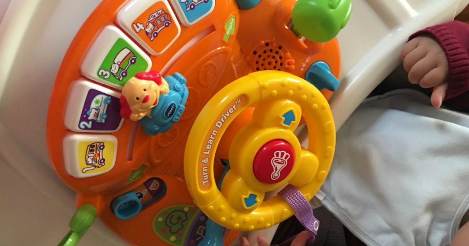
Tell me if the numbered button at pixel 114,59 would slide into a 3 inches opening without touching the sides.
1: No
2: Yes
2
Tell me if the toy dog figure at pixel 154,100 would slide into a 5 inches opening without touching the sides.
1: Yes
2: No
1
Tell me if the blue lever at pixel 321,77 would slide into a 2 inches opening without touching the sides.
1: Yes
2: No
1
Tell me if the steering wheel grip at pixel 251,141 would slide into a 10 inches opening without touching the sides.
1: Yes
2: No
1
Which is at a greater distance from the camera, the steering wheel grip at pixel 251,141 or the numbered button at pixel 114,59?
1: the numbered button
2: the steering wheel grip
2
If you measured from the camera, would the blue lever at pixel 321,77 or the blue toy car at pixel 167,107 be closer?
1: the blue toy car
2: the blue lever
1
